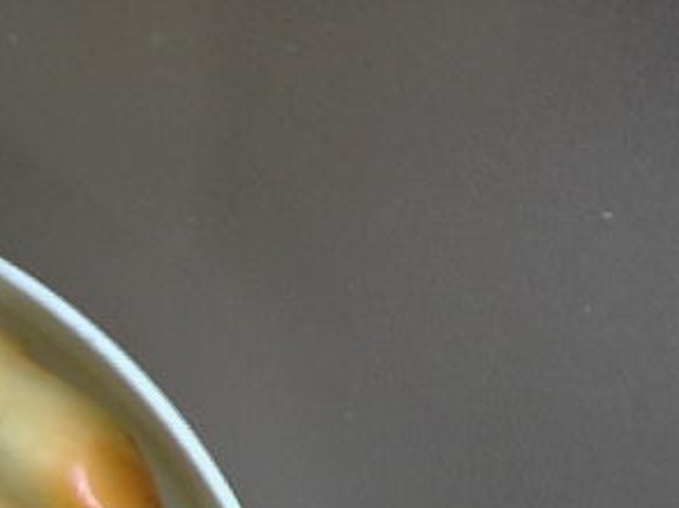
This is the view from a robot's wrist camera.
(1) Distance of the spot at pixel (416, 195) from the lens? Tell me briefly.
Solution: The spot at pixel (416, 195) lies at roughly 181 mm from the camera.
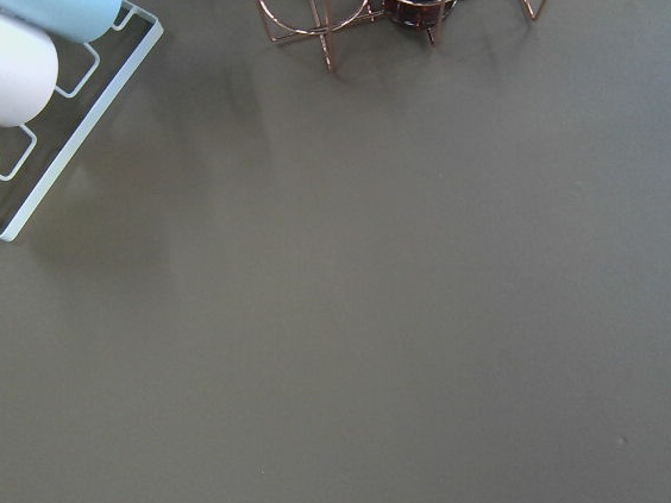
(2) Distance of the spot at pixel (242, 420) from the lens? Tell me briefly.
Solution: The spot at pixel (242, 420) lies at roughly 409 mm from the camera.
